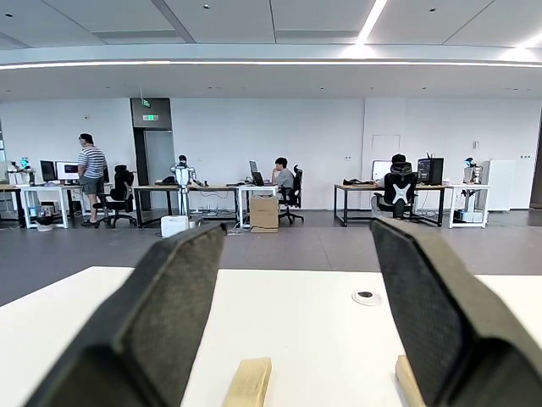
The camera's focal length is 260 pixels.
Prompt: Which is closer: the surface at 282,376, the surface at 377,304? Tell me briefly.
Response: The surface at 282,376, it seems.

Prompt: Which is closer to where the photo was taken from, the surface at 313,386 or the surface at 514,380? Answer in a sentence.
Response: That would be the surface at 514,380.

Prompt: Is the surface at 169,244 farther from the camera than the surface at 77,282? Return a boolean.
Response: false

